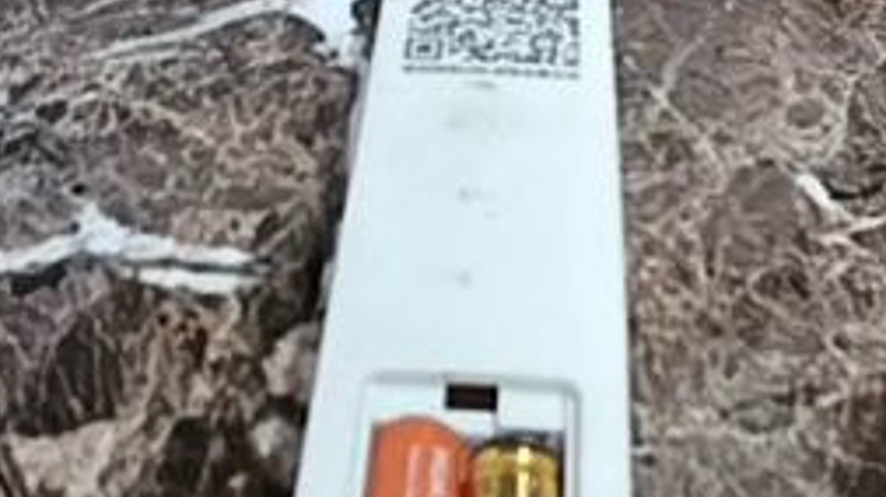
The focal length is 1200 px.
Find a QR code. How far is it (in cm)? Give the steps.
Position in the image: (488, 19)
Endpoints: (411, 21), (579, 21)
Size in the image = 579 - 411 = 168 px
Actual size: about 2.5 cm
Depth = focal length * actual size / size in the image = 1200 * 2.5 / 168 = 17.9 cm
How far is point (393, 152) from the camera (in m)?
0.157
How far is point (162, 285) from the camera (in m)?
0.172
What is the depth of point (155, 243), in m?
0.178
